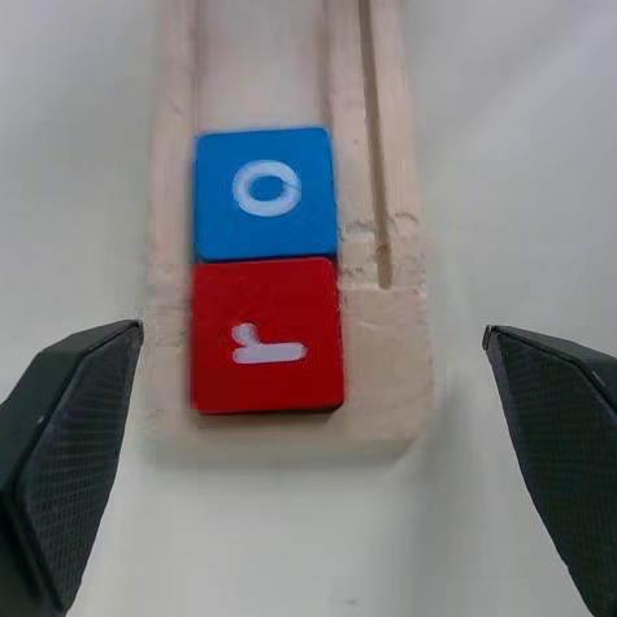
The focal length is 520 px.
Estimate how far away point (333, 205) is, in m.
0.117
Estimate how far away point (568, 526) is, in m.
0.074
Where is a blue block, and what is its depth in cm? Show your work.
Position in the image: (264, 195)
Endpoints: (194, 197), (333, 190)
Size in pixels = √((333 − 194)² + (197 − 190)²) = 139 px
Real size ≈ 3.2 cm
Distance = focal length × real size / size in pixels = 520 × 3.2 / 139 = 12.0 cm
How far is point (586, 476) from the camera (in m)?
0.070
